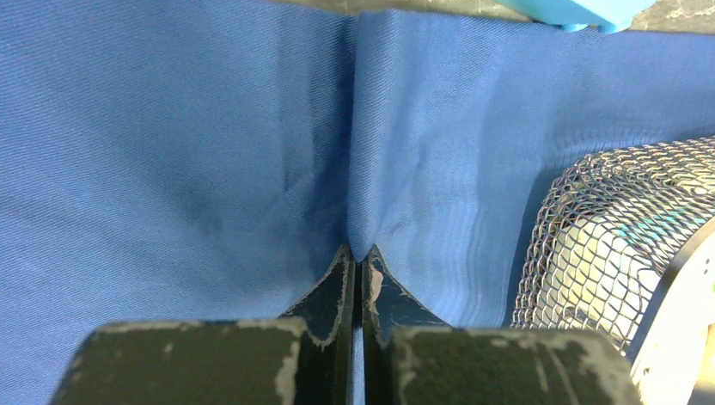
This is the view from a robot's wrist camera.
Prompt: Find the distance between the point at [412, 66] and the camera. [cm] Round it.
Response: 12 cm or so.

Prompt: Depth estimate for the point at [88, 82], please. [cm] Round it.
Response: It's roughly 10 cm from the lens.

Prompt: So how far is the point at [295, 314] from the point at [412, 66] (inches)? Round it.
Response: I get 3 in.

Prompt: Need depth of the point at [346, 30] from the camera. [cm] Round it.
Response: The depth is 12 cm.

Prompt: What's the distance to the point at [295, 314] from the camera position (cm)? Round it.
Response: It's about 8 cm away.

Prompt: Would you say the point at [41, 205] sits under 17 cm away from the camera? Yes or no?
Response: yes

